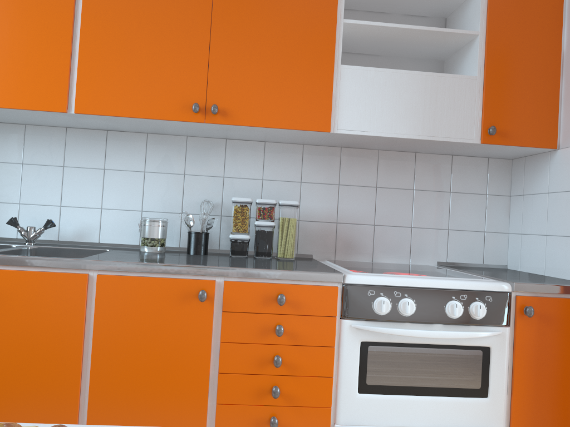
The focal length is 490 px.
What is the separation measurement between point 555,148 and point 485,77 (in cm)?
43

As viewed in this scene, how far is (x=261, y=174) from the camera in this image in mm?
2377

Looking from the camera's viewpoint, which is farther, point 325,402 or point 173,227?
point 173,227

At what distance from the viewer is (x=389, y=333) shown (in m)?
1.68

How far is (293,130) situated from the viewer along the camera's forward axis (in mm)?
2053

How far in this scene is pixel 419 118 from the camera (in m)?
2.08

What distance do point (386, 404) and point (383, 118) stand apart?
112 centimetres

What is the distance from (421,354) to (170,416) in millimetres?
892

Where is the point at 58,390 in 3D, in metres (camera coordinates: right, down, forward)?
(-0.70, 0.61, 1.64)

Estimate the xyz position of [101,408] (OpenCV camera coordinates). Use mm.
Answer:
(-562, 669, 1646)

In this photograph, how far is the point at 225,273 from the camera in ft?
5.53

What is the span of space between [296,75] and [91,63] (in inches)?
32.5

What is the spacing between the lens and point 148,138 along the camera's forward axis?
2341 millimetres

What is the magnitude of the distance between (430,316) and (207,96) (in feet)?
3.94

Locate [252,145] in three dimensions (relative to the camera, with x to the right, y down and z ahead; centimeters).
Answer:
(-8, -30, 238)

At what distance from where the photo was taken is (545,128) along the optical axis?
6.93 ft

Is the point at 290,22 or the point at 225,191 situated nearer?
the point at 290,22

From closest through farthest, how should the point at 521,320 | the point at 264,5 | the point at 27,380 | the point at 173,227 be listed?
1. the point at 27,380
2. the point at 521,320
3. the point at 264,5
4. the point at 173,227

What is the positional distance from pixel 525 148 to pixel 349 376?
1.27m

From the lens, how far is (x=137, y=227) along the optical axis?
233 centimetres

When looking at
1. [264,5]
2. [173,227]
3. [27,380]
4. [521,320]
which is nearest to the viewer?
[27,380]

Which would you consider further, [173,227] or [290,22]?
[173,227]

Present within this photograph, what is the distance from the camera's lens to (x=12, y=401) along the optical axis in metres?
1.62
